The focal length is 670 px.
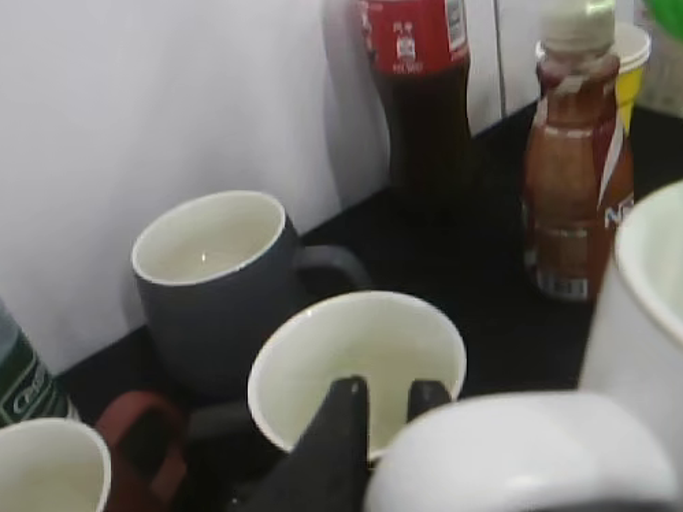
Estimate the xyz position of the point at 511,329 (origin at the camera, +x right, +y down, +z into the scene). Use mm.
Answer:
(86, 37, 336)

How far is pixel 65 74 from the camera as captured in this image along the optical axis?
335 millimetres

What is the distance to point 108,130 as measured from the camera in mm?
357

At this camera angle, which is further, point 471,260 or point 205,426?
point 471,260

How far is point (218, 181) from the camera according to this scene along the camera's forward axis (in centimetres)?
40.5

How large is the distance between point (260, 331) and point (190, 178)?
0.410 feet

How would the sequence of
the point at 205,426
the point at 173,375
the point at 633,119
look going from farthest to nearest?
the point at 633,119, the point at 173,375, the point at 205,426

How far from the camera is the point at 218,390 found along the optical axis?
0.33m

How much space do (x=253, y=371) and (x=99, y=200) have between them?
0.17 metres

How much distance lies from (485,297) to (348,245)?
0.10 metres

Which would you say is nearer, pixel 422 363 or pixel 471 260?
pixel 422 363

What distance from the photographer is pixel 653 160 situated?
1.439 feet

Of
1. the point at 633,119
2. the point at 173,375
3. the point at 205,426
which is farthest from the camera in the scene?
the point at 633,119

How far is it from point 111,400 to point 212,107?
169 mm

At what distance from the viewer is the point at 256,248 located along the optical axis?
0.34 meters

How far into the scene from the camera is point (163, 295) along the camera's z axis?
30.2cm

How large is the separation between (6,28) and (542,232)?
0.27 metres

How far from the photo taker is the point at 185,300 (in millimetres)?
300

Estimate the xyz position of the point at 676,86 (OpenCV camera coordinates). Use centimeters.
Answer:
(23.6, -11.9, 46.7)

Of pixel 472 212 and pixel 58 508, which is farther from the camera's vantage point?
pixel 472 212

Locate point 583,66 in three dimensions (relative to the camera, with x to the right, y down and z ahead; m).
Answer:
(0.104, -0.081, 0.284)

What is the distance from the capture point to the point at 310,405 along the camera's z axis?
0.25 m

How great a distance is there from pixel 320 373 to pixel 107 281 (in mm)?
179
